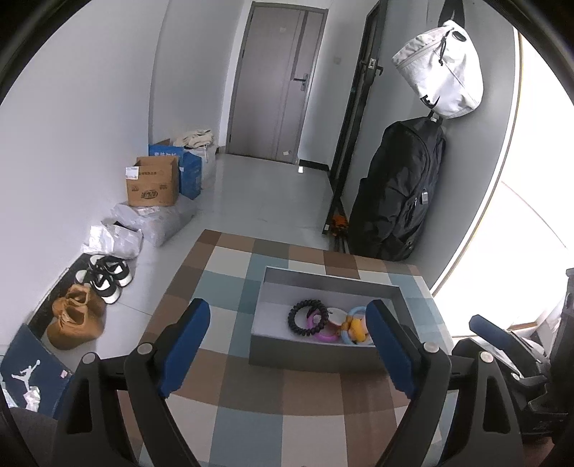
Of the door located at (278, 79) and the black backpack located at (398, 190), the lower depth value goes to the black backpack.
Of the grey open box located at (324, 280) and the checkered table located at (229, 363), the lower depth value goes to the checkered table.
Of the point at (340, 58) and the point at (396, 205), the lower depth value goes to the point at (396, 205).
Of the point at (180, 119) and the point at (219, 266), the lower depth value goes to the point at (219, 266).
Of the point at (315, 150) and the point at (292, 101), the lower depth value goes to the point at (292, 101).
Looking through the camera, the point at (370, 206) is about 59.2 centimeters away.
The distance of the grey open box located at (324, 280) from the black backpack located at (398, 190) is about 37.3 centimeters.
